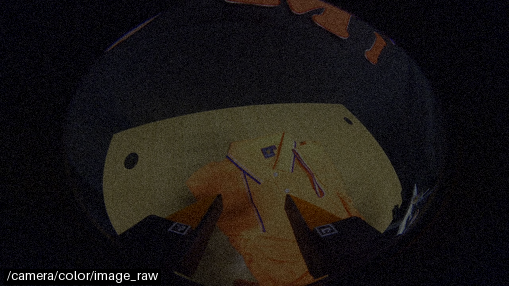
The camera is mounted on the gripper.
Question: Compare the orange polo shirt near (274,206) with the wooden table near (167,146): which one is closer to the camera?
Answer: The orange polo shirt.

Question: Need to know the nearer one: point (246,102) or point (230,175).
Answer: Point (230,175).

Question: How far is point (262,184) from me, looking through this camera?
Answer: 257 mm.

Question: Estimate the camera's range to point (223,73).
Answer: 264 mm.

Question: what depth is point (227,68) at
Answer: 254 mm.

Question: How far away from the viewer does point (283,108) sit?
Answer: 444 mm.

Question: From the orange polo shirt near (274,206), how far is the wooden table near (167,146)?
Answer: 310 mm.

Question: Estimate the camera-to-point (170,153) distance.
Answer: 271 mm.

